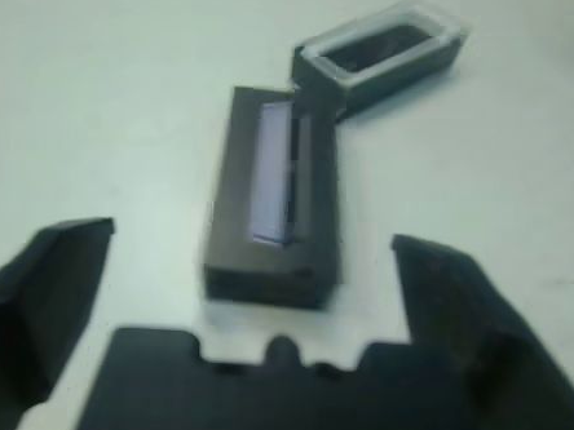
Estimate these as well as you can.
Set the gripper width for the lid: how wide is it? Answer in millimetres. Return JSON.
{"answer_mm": 50}
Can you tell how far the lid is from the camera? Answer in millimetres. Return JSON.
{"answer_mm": 157}
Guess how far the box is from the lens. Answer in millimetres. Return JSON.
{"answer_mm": 222}
